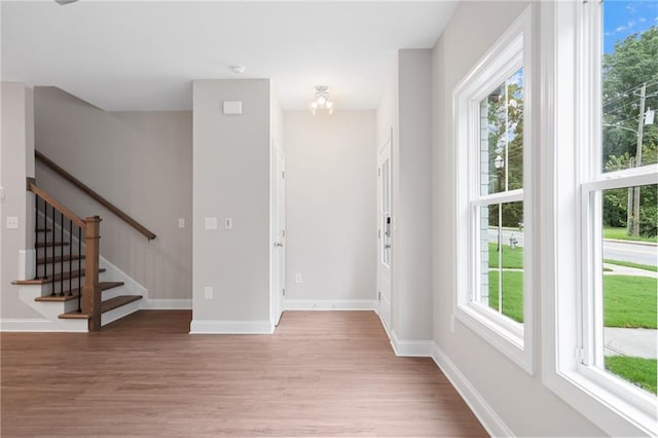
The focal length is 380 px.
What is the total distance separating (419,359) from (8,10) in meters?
4.09

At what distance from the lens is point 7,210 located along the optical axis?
165 inches

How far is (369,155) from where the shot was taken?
203 inches

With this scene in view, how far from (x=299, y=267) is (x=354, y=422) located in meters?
3.01

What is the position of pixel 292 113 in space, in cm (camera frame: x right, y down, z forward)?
(-49, -141, 514)

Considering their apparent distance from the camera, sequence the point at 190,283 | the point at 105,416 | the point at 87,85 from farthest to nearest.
the point at 190,283
the point at 87,85
the point at 105,416

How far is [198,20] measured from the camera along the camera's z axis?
112 inches

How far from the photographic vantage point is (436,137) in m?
3.21

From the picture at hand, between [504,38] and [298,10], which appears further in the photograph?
[298,10]

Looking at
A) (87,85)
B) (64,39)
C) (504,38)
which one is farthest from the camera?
(87,85)

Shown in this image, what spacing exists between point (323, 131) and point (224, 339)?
2901 mm

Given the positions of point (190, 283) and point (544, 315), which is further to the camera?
point (190, 283)

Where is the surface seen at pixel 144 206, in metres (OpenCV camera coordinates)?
(-2.52, -0.18, 5.25)

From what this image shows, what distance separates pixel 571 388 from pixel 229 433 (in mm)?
1704

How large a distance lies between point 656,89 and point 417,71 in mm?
2372

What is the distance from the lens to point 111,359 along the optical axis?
3.28 metres

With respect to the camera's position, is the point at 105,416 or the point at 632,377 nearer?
the point at 632,377

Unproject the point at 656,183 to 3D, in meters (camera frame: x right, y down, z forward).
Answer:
(0.98, -0.11, 1.15)

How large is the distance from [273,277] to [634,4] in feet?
12.1

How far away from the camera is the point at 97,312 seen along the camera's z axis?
416 centimetres

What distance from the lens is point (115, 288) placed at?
505 centimetres

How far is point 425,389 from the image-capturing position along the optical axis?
8.73 feet

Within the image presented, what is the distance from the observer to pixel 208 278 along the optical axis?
404 cm
